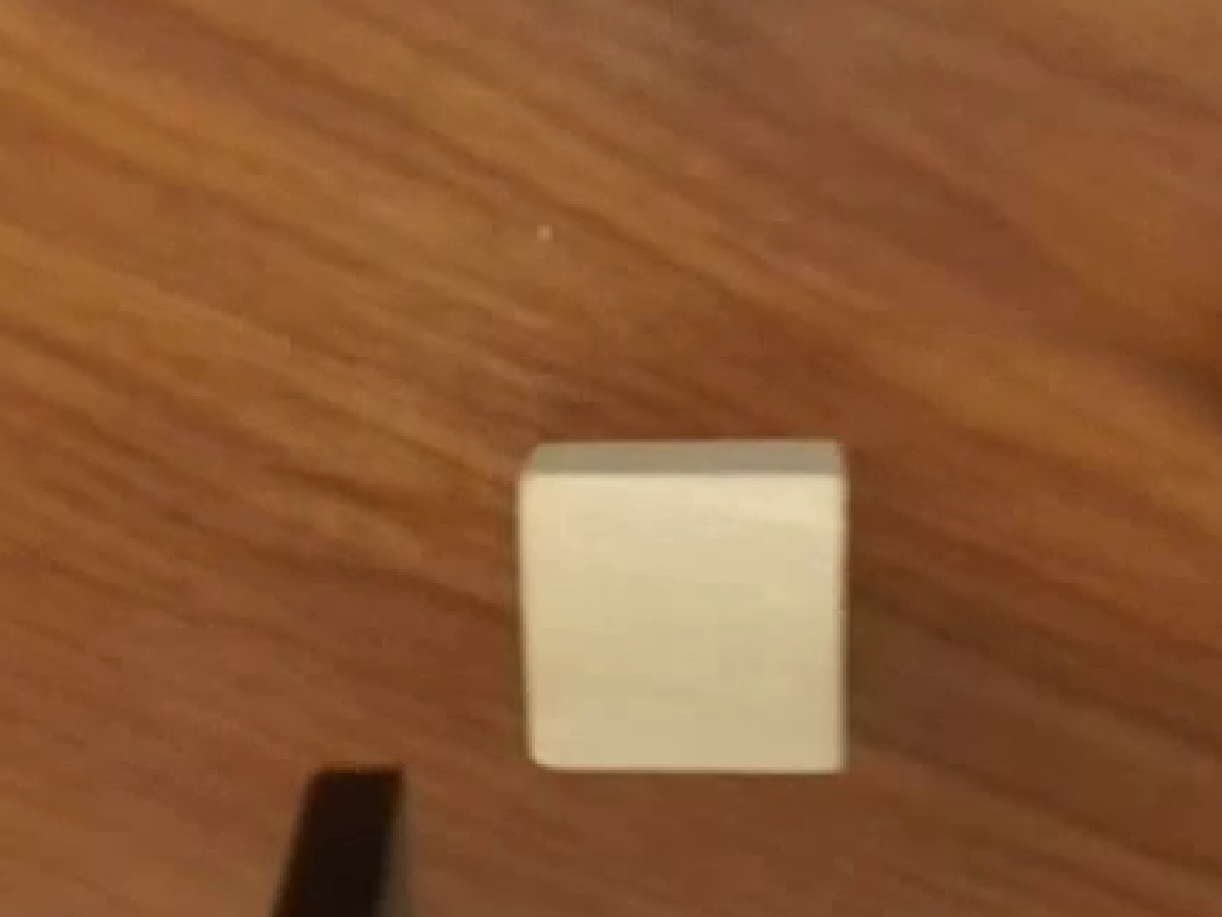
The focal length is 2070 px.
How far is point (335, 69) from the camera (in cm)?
19.7
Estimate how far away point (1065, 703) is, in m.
0.21
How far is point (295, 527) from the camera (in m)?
0.21
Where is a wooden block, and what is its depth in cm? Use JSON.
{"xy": [671, 530], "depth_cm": 18.0}
